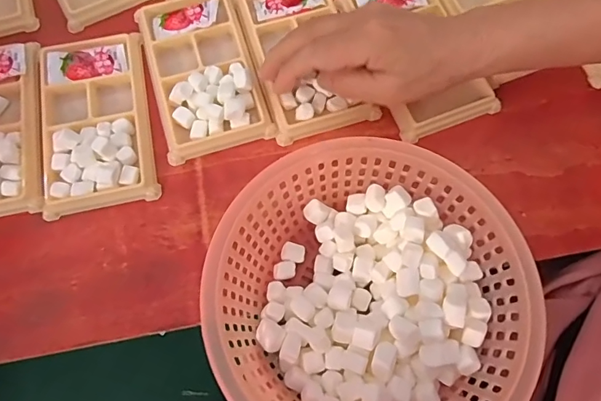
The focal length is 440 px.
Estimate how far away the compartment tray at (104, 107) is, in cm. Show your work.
Edge pixels: (99, 37), (99, 208)
Actual size ≈ 12.4 cm
Size in pixels = 208 - 37 = 171 px
Depth = focal length × actual size / size in pixels = 440 × 12.4 / 171 = 31.9 cm
